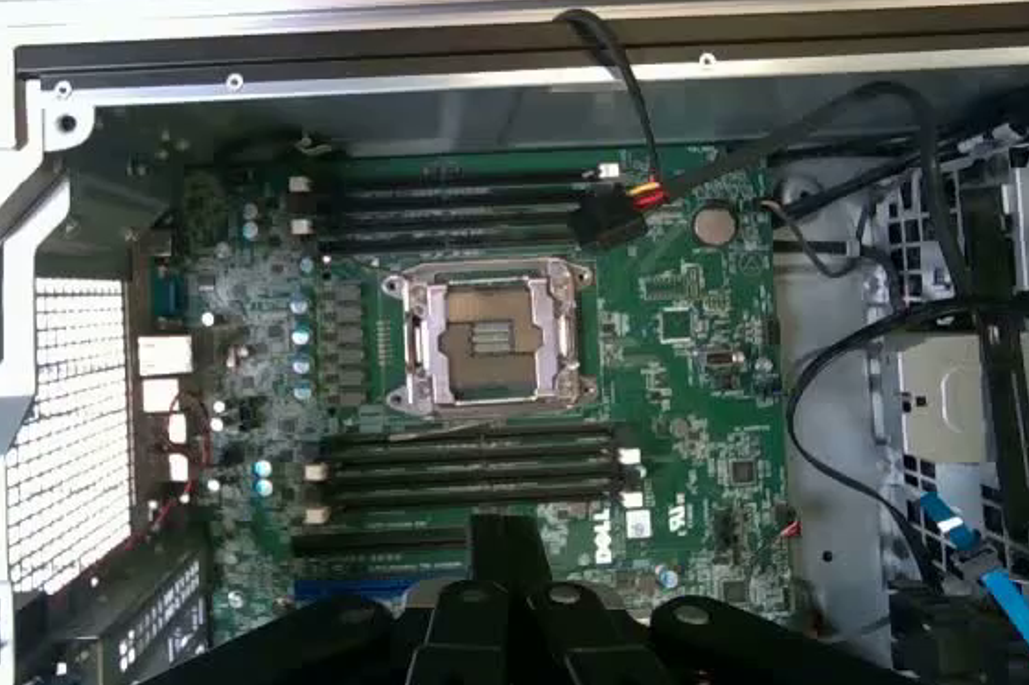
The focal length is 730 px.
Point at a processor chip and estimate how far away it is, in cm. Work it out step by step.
Position in the image: (492, 348)
Endpoints: (405, 341), (576, 335)
Apparent size = sqrt((576 - 405)**2 + (341 - 335)**2) = 171 px
Real size ~ 8.4 cm
Depth = focal length * real size / apparent size = 730 * 8.4 / 171 = 35.9 cm
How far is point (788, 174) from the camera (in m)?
0.368
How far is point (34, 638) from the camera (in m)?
0.220
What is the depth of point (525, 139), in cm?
34.8
